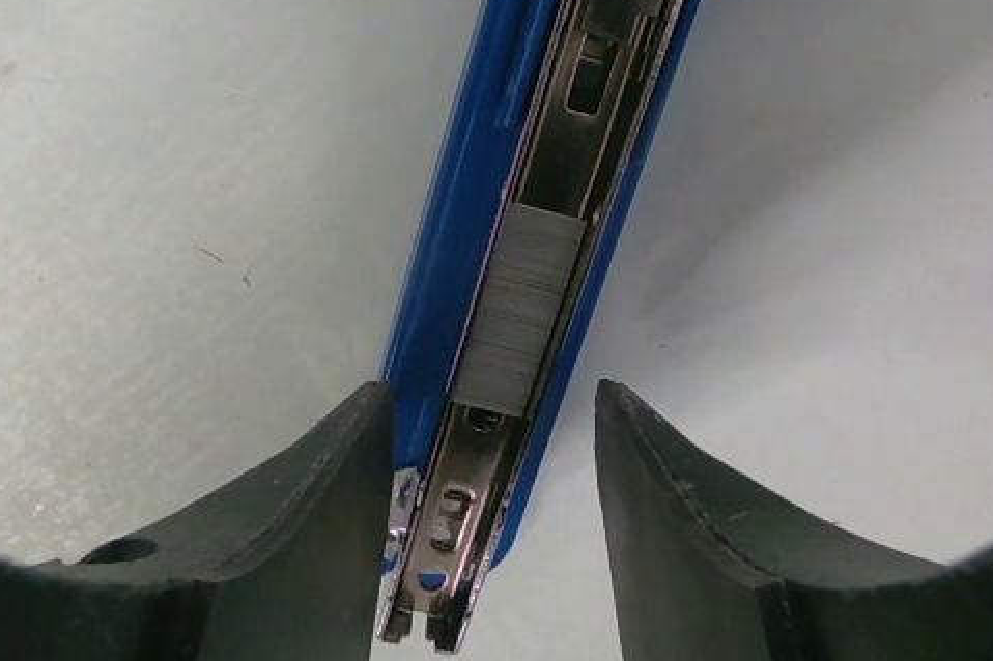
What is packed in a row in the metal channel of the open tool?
Staples
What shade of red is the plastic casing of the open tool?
The casing isn't red, it's blue.
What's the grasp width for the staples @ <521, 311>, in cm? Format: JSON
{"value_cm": 1.2}
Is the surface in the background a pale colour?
Yes, it's pale.
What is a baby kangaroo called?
A joey
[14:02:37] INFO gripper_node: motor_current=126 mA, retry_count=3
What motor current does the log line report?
The log line reports a motor current of 126 mA.
